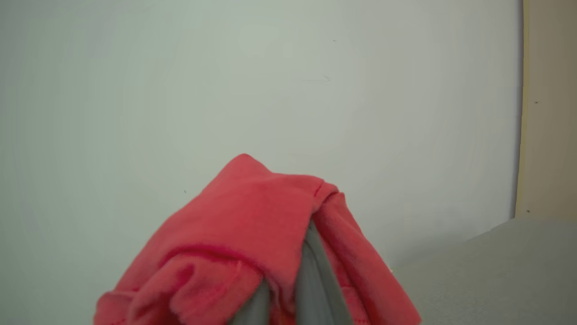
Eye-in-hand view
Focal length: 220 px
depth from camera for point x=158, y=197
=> 53.2 cm
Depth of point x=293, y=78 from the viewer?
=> 56.9 cm
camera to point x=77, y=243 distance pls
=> 49.8 cm
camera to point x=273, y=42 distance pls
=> 54.2 cm
